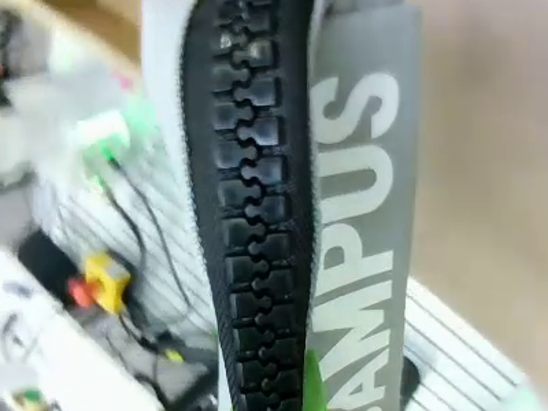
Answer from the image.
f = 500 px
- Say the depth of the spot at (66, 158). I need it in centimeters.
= 65.2
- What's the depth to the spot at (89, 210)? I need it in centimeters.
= 81.8
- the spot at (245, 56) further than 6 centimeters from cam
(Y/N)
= Y
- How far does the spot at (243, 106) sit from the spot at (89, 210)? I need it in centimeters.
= 79.1
